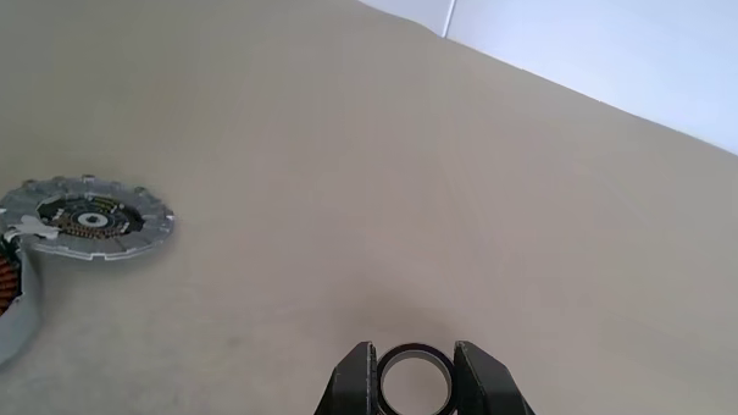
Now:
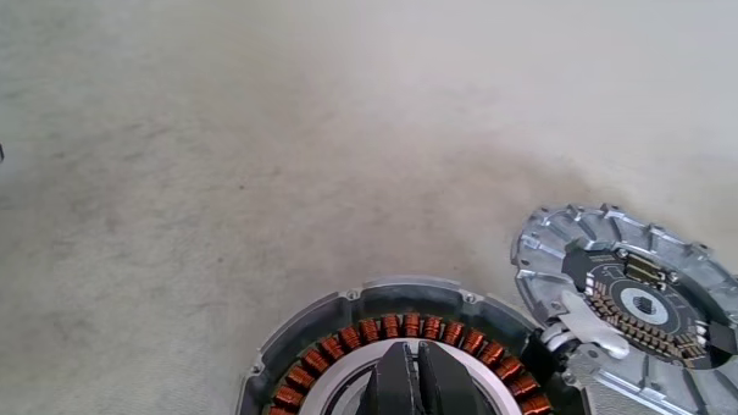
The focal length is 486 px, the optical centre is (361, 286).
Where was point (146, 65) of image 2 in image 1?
out of view
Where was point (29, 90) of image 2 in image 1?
out of view
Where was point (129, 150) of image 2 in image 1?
out of view
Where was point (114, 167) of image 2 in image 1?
out of view
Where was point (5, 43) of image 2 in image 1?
out of view
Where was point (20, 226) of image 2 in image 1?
out of view
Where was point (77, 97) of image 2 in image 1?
out of view
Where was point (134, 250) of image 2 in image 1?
out of view
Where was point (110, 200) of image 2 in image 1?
out of view
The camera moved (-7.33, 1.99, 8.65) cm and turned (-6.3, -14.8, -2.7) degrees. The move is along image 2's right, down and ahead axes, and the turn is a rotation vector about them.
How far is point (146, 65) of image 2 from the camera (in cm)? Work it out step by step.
Same point in image 1: out of view, so can't triangulate
Depth ≈ 26.7 cm
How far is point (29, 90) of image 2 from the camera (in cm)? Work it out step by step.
Same point in image 1: out of view, so can't triangulate
Depth ≈ 25.0 cm
